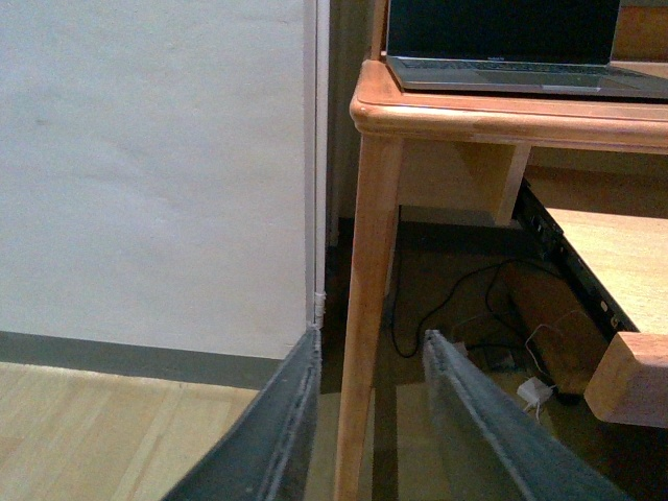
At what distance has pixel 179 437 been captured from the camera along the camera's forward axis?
35.60 inches

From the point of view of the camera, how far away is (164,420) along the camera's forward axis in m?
0.940

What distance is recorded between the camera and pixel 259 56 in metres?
0.617

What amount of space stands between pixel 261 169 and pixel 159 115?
0.600 feet

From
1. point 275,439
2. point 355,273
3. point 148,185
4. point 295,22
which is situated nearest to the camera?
point 275,439

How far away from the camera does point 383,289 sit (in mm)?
457

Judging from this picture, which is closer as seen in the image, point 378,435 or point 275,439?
point 275,439

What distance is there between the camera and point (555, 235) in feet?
1.049

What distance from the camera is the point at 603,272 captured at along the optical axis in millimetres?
279

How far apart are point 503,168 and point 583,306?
15.6 centimetres

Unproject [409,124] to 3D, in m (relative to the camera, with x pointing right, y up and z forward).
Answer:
(0.062, 0.106, 0.336)

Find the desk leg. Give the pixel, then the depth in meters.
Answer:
(365, 314), 0.471 meters

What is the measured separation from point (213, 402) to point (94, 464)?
26.1cm

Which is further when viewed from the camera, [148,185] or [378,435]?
[378,435]

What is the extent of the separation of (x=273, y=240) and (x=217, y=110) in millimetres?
250

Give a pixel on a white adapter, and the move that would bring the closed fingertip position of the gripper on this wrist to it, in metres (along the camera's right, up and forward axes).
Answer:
[534, 392], offset (0.482, -0.312, 0.906)

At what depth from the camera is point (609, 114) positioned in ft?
1.114

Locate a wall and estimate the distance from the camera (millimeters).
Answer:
(158, 168), 720 millimeters

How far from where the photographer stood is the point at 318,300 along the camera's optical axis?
94.4 cm

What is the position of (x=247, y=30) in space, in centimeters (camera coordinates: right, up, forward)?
(-12.4, 32.6, 59.9)
